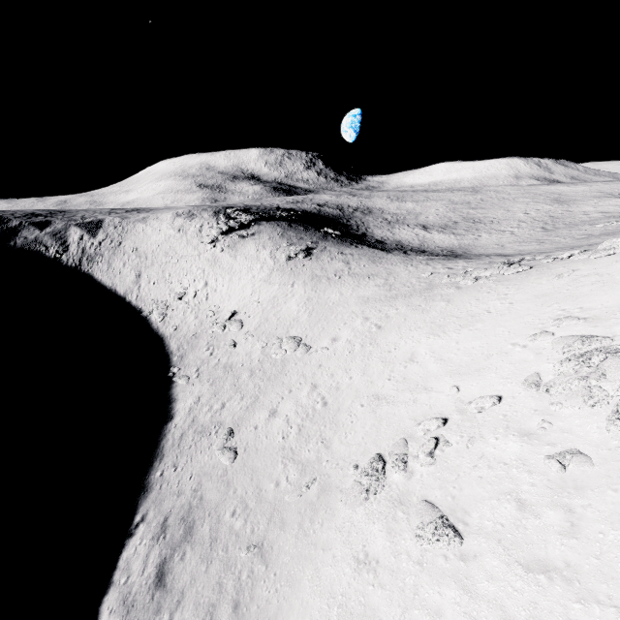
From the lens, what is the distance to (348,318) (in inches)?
1112

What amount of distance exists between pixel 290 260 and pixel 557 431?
116ft

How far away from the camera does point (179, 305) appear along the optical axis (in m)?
39.1

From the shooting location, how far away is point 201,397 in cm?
2561

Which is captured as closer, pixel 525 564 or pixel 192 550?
pixel 525 564

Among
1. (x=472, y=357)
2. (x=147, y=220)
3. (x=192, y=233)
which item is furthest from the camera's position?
(x=147, y=220)

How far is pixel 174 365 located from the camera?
31.0 meters

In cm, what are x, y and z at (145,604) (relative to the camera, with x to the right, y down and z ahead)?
(-611, 1094, 1153)

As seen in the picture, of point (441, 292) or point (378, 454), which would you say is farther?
point (441, 292)

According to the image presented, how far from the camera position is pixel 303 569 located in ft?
34.0

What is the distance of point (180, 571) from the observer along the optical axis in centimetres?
1241

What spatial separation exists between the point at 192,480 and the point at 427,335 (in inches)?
648

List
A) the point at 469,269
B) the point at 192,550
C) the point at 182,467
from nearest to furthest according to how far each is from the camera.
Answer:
1. the point at 192,550
2. the point at 182,467
3. the point at 469,269

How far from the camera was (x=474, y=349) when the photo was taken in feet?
53.3

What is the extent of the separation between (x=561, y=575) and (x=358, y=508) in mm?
6245

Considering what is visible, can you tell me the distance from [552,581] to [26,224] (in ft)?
211

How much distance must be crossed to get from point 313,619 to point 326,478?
521 centimetres

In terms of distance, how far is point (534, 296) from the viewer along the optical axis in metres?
17.5

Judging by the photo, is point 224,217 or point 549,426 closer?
point 549,426

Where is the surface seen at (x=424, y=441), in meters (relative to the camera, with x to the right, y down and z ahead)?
(4.75, 5.43, 12.82)

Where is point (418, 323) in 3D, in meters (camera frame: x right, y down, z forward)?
(7.76, 0.94, 22.27)

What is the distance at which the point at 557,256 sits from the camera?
71.9ft

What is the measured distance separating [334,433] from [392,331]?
944cm
